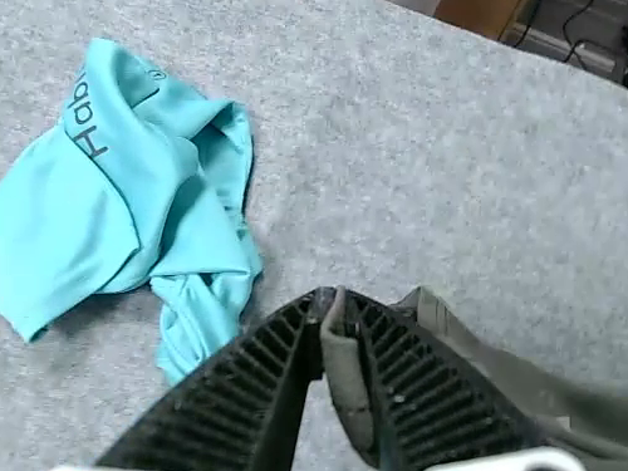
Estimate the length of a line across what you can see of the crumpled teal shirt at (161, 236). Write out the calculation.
Actual size ≈ 17.2 cm
Endpoints: (13, 163), (254, 282)
Size in pixels = √((254 − 13)² + (282 − 163)²) = 269 px
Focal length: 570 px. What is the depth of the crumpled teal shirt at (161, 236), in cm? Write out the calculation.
Distance from the camera = focal length × actual size / size in pixels = 570 × 17.2 / 269 = 36.4 cm
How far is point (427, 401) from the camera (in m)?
0.094
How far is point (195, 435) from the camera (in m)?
0.086
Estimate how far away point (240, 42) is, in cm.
44.1
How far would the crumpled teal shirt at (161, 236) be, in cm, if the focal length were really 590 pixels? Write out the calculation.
Distance from the camera = focal length × actual size / size in pixels = 590 × 17.2 / 269 = 37.7 cm
